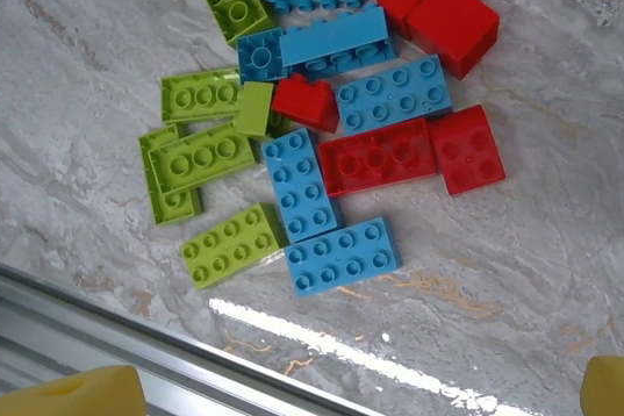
Operator: If a crop mistakenly cut the aluminium rail at (x=216, y=397) out of the photo, which half was removed, right or left?
Robot: Left
Operator: If the aluminium rail at (x=216, y=397) is the target, which direction of camera turn would correct the aim, right or left?
Robot: Left
Operator: Zoomed in at the top of this image and scrolling down, which of the blue lego at (x=344, y=255) or the aluminium rail at (x=216, y=397) comes into view first?
Robot: The blue lego
